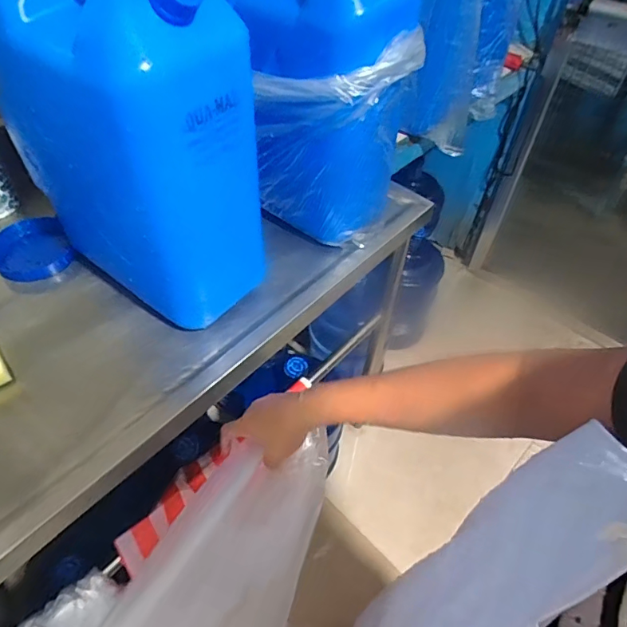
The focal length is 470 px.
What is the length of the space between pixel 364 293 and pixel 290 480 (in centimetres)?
85.0

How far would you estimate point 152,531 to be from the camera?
2.531ft

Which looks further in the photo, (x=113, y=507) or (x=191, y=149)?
(x=113, y=507)

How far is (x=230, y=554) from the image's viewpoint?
1.506 feet

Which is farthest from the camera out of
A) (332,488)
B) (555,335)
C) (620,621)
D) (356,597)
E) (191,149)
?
(555,335)

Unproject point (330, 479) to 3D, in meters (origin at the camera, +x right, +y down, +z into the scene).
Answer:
(0.051, 0.494, 1.403)

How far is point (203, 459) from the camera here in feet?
2.812

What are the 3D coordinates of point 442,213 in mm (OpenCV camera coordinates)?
(529, -412, 1918)

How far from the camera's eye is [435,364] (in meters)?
0.462

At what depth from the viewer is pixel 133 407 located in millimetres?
626

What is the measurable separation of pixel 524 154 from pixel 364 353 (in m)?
1.267

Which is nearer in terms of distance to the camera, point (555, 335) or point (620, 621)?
point (620, 621)

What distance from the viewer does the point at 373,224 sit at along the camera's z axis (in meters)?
0.798

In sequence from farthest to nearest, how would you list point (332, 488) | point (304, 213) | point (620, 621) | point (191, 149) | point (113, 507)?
point (332, 488) > point (113, 507) > point (304, 213) > point (191, 149) > point (620, 621)

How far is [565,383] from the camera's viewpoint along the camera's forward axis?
0.380 m

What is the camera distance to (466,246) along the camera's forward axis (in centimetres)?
203.3

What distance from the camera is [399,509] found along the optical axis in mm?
1375

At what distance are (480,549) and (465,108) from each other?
1069 millimetres

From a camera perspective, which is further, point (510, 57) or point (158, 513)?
point (510, 57)

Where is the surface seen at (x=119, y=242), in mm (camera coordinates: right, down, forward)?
(-234, -85, 563)

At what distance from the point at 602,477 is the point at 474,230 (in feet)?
6.132

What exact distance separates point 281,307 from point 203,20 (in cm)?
39.0

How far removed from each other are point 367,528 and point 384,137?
45.46 inches
